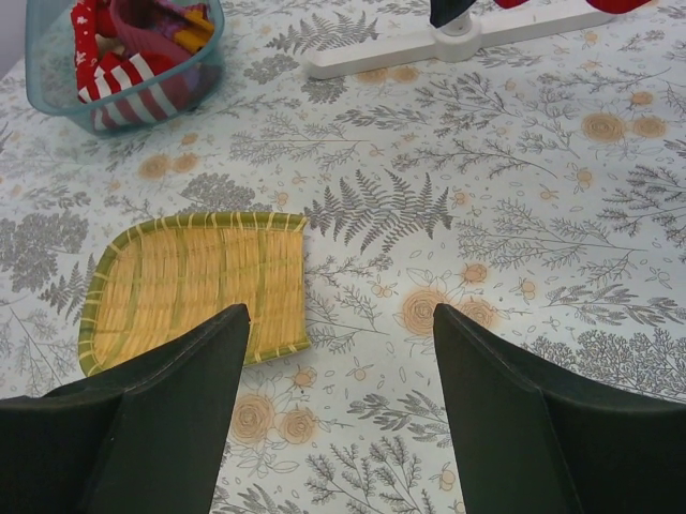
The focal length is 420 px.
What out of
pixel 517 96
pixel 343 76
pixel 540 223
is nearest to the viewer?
pixel 540 223

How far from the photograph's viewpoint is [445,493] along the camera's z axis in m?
0.297

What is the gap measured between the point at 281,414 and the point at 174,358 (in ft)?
0.884

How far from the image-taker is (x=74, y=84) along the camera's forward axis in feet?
1.897

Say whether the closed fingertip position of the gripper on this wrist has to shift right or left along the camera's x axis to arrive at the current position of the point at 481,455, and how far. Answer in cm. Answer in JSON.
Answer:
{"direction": "right", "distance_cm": 3.4}

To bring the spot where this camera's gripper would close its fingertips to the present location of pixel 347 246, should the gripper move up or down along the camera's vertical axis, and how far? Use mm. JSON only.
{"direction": "up", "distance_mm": 33}

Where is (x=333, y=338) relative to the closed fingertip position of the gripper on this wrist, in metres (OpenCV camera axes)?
(-0.007, 0.048, 0.215)

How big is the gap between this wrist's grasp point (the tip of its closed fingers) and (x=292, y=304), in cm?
21.4

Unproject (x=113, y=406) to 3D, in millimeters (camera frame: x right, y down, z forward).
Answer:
(-36, 23, 65)

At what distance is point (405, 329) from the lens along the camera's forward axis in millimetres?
357

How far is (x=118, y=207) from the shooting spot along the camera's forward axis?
0.484 metres

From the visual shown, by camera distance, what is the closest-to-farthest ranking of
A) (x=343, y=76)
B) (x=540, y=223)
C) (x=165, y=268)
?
(x=540, y=223) → (x=165, y=268) → (x=343, y=76)

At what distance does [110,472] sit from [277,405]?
295 mm

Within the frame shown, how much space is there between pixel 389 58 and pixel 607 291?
35.1cm

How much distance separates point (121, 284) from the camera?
406mm

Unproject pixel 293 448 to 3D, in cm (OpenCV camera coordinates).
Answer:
(-3.9, 14.6, 32.9)

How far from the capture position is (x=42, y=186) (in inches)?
20.66

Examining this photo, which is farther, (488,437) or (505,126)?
(505,126)

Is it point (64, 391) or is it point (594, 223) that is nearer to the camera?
point (64, 391)

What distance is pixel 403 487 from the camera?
304 mm

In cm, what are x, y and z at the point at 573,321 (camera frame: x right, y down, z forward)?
(18.5, 4.8, 33.6)

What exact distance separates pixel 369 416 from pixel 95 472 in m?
0.289

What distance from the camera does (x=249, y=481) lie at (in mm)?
324

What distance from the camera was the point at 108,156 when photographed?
528 mm

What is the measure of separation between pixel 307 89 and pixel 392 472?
17.02 inches

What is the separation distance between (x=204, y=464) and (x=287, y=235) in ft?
0.962

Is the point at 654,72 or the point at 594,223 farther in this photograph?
the point at 654,72
